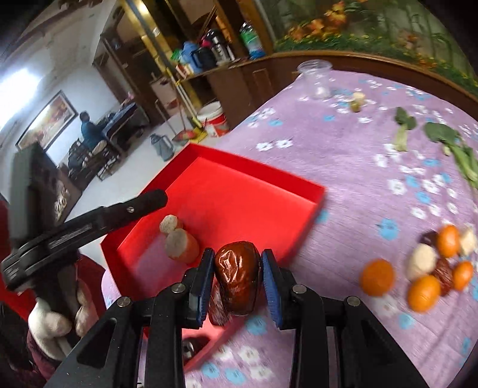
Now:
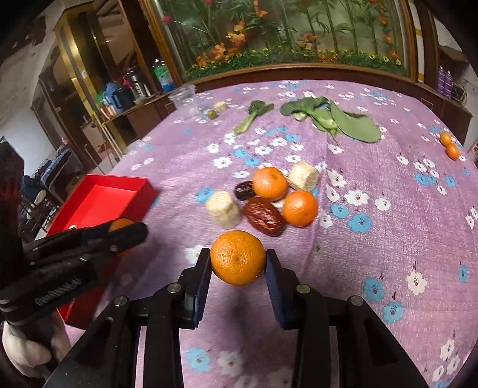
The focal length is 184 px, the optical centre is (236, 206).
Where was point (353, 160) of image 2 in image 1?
out of view
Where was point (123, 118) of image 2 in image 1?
[202, 78]
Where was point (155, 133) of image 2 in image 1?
[277, 106]
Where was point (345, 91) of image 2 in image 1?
[462, 122]
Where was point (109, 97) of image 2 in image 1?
[188, 56]
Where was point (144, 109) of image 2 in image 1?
[228, 72]
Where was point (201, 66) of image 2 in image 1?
[294, 38]
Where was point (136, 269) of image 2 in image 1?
hidden
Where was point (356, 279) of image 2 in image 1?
out of view
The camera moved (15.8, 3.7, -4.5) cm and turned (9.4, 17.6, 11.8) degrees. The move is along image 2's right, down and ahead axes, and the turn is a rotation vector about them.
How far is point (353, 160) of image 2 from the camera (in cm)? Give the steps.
Match in image 1: out of view, so can't triangulate
Estimated depth ≈ 20.4 cm
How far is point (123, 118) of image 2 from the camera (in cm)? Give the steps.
Match in image 1: (202, 78)
Lens distortion: too large to triangulate
Estimated depth ≈ 167.0 cm
